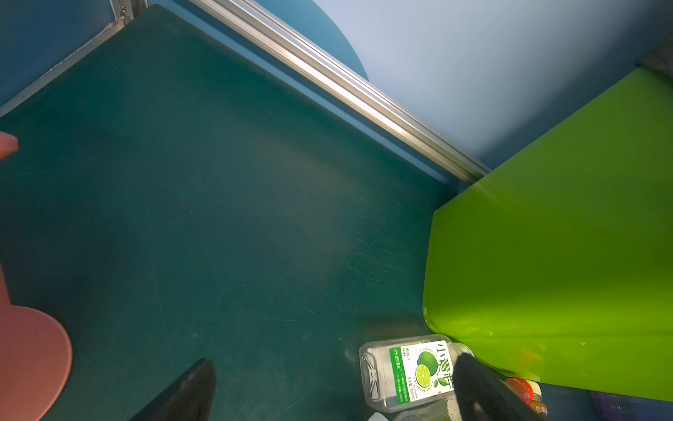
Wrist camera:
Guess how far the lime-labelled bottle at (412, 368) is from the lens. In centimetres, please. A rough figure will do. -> That's 27 centimetres.
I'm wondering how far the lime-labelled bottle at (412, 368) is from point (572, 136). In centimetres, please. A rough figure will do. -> Approximately 30 centimetres.
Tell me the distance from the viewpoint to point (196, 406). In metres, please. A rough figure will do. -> 0.08 metres from the camera.
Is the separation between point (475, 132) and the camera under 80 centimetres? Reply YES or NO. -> YES
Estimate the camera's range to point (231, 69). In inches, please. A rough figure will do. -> Roughly 14 inches from the viewpoint.
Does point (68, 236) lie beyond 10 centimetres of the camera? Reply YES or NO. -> YES
